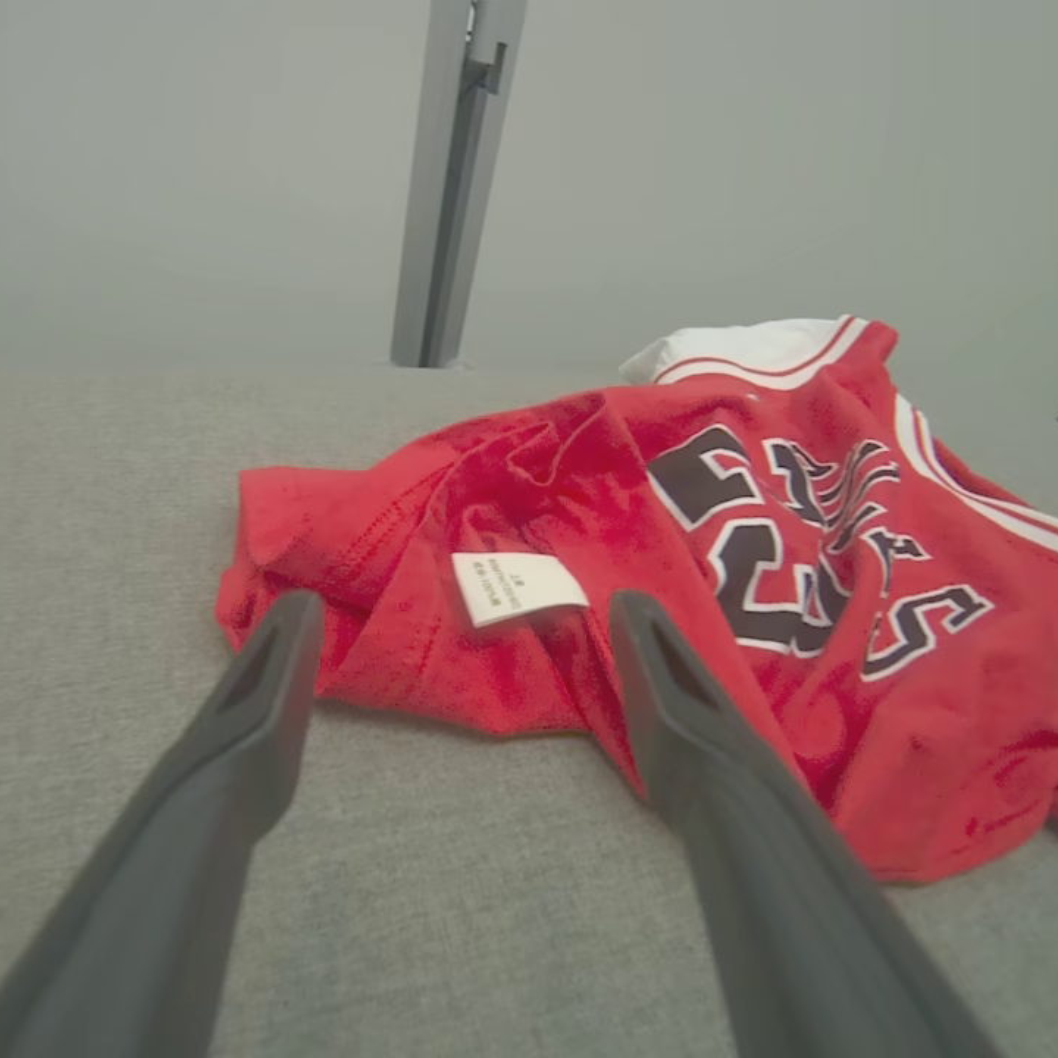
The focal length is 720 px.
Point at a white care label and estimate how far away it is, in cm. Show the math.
Pixel: (513, 585)
Endpoints: (461, 591), (566, 570)
Size in the image = sqrt((566 - 461)^2 + (591 - 570)^2) = 107 px
Physical size: about 2.9 cm
Depth = focal length * physical size / size in the image = 720 * 2.9 / 107 = 19.5 cm
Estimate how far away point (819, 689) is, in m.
0.192
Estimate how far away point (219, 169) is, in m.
0.503
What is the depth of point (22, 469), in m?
0.243
